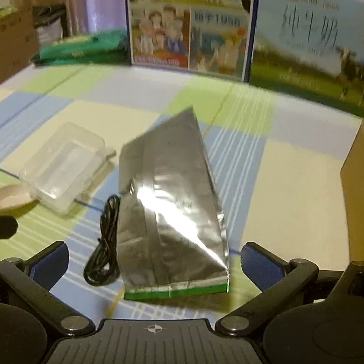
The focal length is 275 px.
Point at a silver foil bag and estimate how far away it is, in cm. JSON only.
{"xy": [170, 215], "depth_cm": 19.5}
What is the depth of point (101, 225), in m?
0.237
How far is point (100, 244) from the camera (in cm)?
22.6
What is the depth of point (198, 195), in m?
0.203
